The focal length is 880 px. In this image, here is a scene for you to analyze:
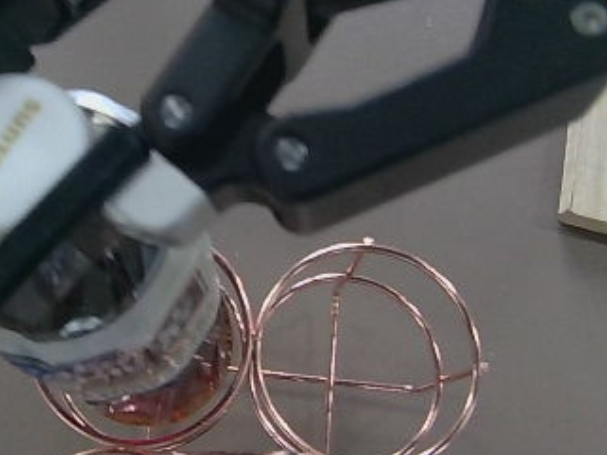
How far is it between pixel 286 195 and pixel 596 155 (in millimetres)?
426

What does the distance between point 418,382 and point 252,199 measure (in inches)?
13.94

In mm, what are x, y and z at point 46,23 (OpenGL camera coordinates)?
(-45, 36, -151)

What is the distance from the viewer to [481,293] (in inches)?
19.36

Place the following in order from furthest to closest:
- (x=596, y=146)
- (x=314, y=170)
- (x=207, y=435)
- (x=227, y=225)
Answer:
(x=596, y=146), (x=227, y=225), (x=207, y=435), (x=314, y=170)

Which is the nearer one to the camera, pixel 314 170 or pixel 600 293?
pixel 314 170

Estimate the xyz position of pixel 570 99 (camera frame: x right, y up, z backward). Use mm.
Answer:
(38, 19, -131)

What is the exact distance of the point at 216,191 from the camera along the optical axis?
5.18 inches

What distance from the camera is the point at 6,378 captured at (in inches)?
17.48

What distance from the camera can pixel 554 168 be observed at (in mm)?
523

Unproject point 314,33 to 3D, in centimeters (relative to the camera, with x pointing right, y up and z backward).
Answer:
(0.2, 3.3, -14.9)

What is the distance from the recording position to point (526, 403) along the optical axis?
47.5 centimetres

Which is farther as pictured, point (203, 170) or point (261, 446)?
point (261, 446)

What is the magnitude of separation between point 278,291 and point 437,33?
0.640ft

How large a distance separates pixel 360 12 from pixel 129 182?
435 millimetres

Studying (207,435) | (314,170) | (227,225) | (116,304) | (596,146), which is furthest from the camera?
(596,146)

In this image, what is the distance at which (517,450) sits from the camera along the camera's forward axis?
1.530ft

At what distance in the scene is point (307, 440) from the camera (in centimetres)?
45.4

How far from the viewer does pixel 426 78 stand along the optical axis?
12.8 centimetres

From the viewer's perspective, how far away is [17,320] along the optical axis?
0.163 metres

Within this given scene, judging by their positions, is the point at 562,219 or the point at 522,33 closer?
the point at 522,33

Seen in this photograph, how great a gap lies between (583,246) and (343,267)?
0.134 metres

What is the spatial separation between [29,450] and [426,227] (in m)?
0.243
